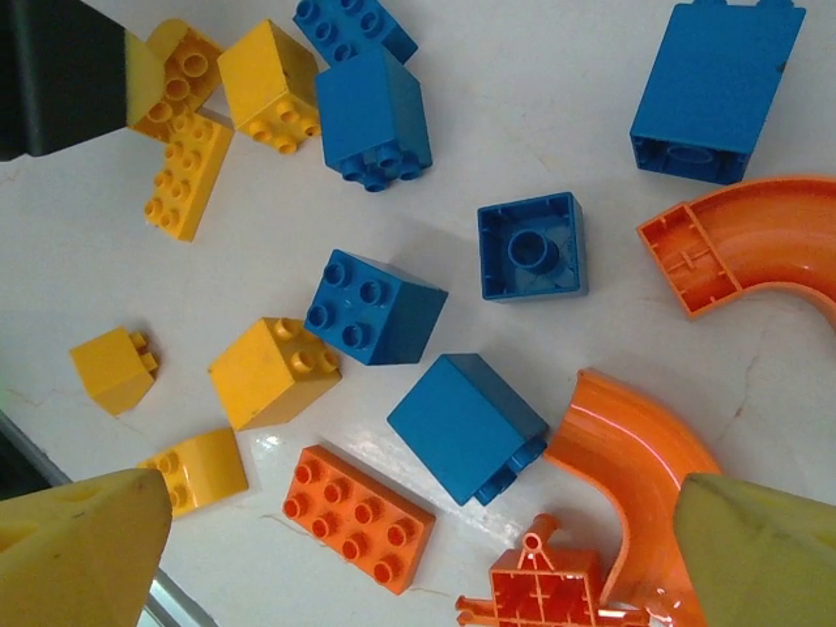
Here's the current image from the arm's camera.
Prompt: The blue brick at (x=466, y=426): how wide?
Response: About 4.7 centimeters, judging by the image.

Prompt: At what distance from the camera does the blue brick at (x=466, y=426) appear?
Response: The blue brick at (x=466, y=426) sits about 16.3 centimeters away.

